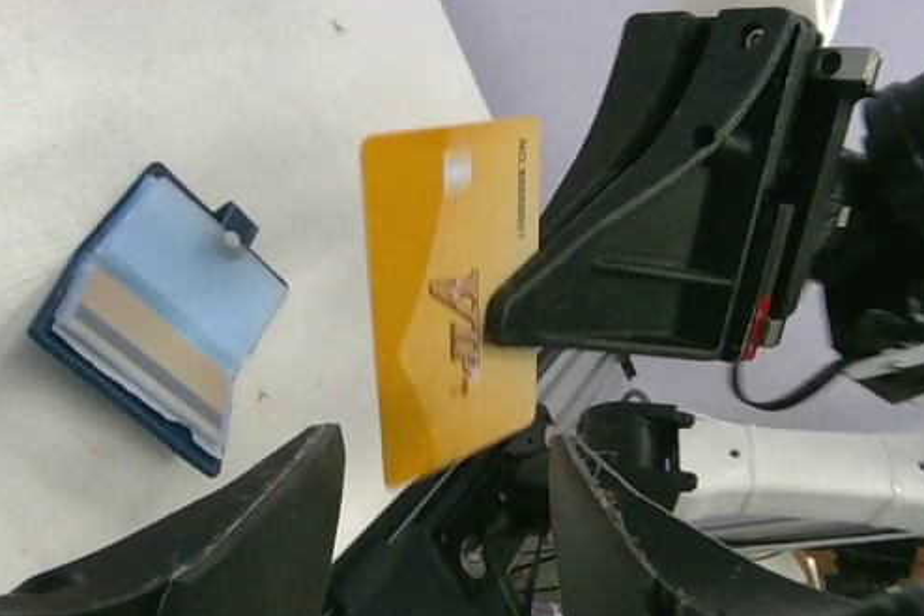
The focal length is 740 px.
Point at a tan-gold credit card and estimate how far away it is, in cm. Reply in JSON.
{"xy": [453, 193], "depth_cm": 17.1}
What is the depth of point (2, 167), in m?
0.337
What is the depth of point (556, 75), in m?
0.728
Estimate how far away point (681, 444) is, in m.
0.490
